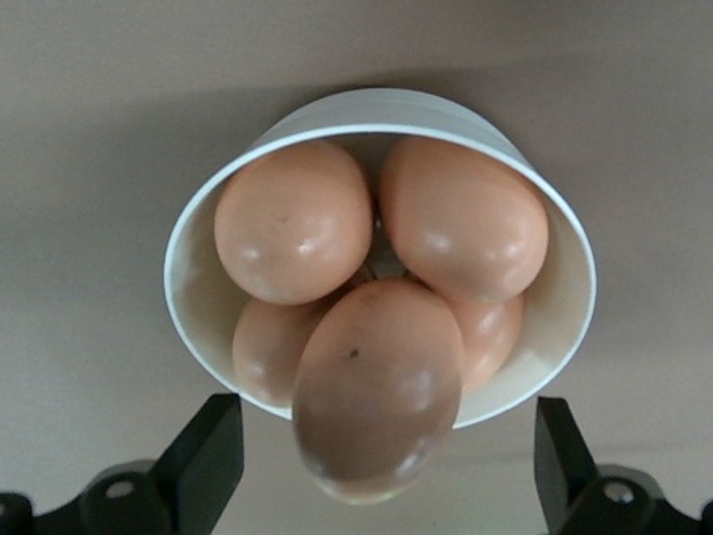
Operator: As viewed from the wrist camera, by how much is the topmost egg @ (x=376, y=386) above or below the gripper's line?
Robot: Target offset 1.8 cm up.
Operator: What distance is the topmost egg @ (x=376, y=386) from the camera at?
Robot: About 14.2 cm.
